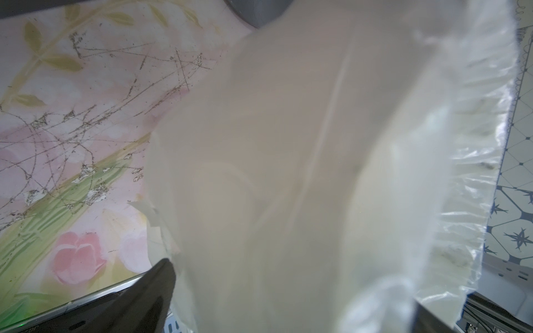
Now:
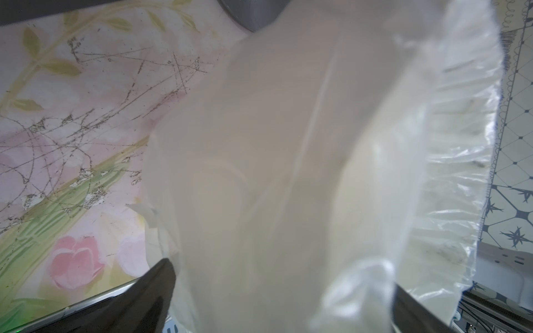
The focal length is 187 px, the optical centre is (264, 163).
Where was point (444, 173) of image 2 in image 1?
[452, 175]
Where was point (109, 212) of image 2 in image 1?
[111, 208]
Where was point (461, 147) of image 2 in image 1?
[470, 148]
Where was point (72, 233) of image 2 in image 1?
[74, 229]
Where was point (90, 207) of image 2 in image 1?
[93, 204]
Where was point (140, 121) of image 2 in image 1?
[142, 118]
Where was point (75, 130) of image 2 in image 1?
[77, 126]
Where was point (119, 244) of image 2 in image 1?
[121, 240]
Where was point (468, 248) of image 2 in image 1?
[474, 251]
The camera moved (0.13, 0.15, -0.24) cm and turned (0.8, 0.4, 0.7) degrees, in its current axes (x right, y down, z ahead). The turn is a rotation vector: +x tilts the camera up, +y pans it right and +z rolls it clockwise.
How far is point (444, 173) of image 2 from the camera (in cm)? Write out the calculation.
Same point in image 1: (452, 175)
Lens distortion: small
With the camera's turn undone = (452, 175) rotated by (-0.8, -0.4, -0.7) degrees = (450, 175)
Parallax in x = 450 - 444 = 6 px, too small to triangulate
Estimated depth ≈ 13.9 cm
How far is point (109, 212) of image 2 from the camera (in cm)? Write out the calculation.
Same point in image 1: (111, 208)
Lens distortion: small
With the camera's turn undone = (111, 208) rotated by (-0.8, -0.4, -0.7) degrees = (109, 213)
Parallax in y = 213 - 212 = 1 px, too small to triangulate
Estimated depth ≈ 24.8 cm
